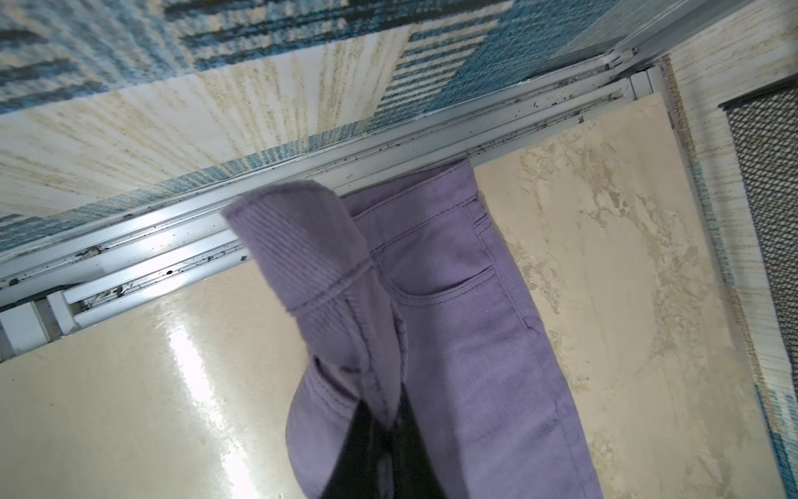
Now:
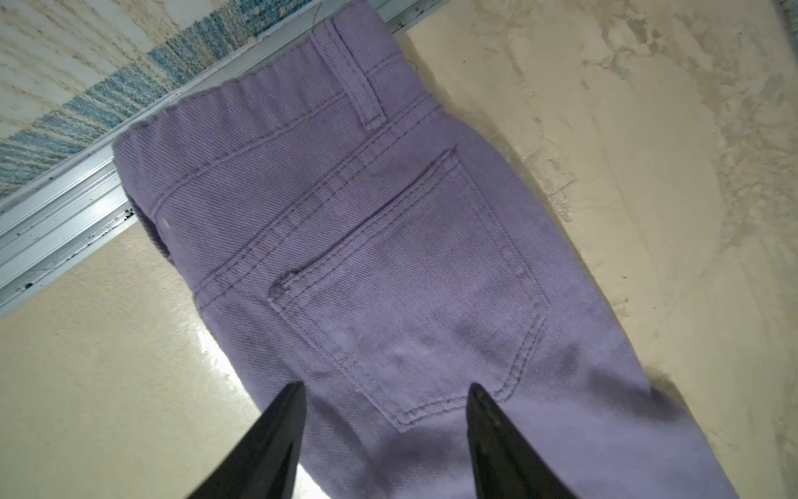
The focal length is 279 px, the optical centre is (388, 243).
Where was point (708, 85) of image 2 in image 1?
[652, 243]
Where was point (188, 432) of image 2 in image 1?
[268, 414]
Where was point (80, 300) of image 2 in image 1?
[220, 295]
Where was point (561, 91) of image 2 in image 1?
[564, 225]
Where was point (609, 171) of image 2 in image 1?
[587, 285]
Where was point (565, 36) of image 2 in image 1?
[571, 192]
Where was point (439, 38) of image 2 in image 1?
[495, 174]
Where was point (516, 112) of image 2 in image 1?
[535, 232]
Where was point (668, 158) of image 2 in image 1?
[624, 285]
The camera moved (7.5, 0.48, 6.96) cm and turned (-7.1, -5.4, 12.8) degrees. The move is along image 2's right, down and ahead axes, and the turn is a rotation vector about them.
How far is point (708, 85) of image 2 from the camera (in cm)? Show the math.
Match in image 1: (652, 243)
Lens distortion: small, but non-square pixels can throw off triangulation
Depth ~ 20.7 cm
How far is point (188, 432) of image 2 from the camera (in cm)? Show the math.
Match in image 1: (268, 414)
Lens distortion: small, but non-square pixels can throw off triangulation
Depth ~ 16.6 cm
